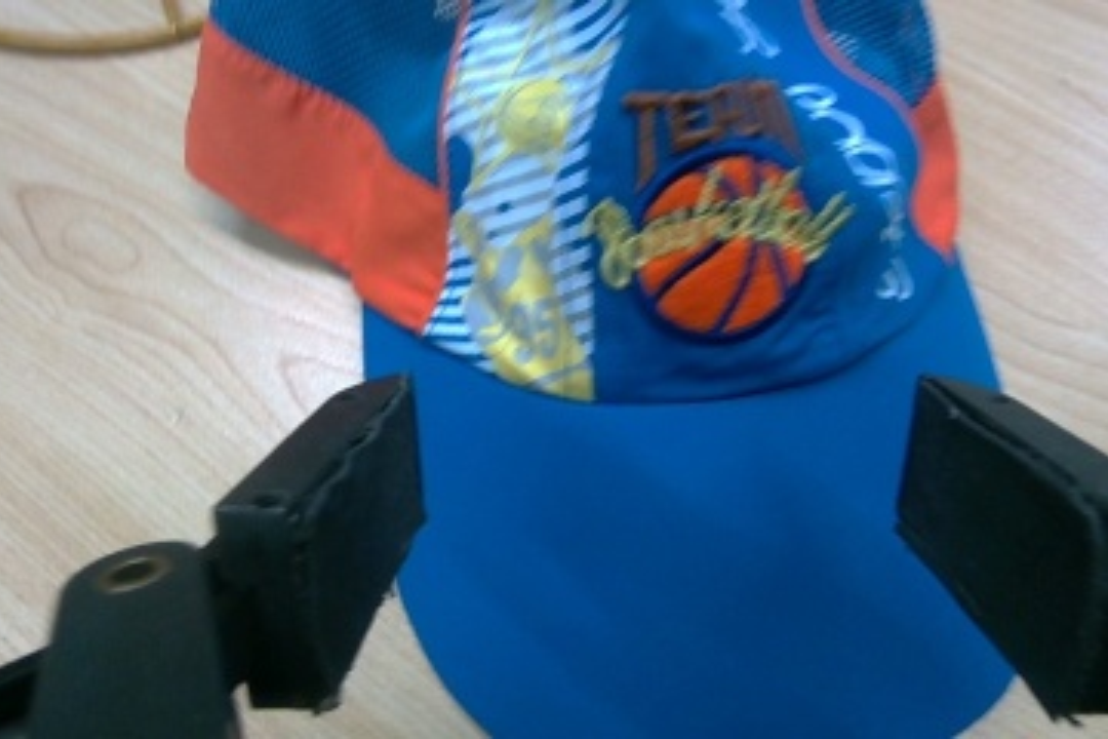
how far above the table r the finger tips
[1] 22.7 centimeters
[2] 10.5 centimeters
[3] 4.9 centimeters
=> 3
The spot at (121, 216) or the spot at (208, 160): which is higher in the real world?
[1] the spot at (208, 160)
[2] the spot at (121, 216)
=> 1
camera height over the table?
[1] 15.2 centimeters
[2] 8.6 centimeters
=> 1
